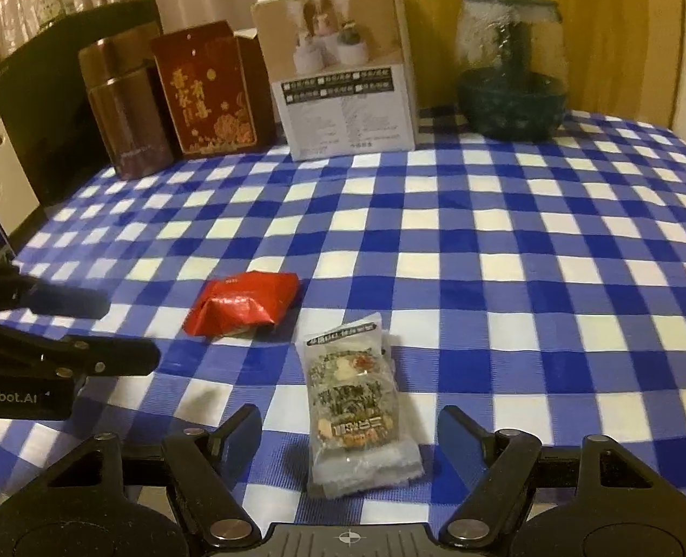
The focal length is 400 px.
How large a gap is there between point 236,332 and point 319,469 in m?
0.116

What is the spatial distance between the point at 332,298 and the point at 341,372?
0.254 ft

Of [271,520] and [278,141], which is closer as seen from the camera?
[271,520]

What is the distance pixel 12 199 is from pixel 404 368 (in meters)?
1.473

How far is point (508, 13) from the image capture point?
30.2cm

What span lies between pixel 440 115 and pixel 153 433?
454 mm

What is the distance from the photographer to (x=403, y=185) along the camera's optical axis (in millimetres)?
343

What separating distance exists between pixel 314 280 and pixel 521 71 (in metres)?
0.300

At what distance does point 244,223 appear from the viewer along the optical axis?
338mm

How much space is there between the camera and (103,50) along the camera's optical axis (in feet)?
1.208

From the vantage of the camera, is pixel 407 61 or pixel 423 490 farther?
pixel 407 61

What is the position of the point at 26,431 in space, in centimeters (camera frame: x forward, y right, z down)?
(19.3, -21.2, 9.5)

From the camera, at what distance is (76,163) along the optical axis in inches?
28.35

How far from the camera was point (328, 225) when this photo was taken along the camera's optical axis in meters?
0.313

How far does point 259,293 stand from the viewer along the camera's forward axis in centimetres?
23.0

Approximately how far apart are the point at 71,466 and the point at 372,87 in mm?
377

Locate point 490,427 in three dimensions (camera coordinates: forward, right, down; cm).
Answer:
(16.5, 6.7, 6.6)

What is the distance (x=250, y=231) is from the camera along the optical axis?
1.074 ft

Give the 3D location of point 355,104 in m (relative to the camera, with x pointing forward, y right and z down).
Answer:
(0.373, 0.011, -0.171)

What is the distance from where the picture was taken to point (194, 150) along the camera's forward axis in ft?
1.528

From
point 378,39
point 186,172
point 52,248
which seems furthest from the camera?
point 186,172

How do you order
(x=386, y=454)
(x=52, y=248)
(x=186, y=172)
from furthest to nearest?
(x=186, y=172)
(x=52, y=248)
(x=386, y=454)

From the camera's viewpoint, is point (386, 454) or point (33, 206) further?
point (33, 206)
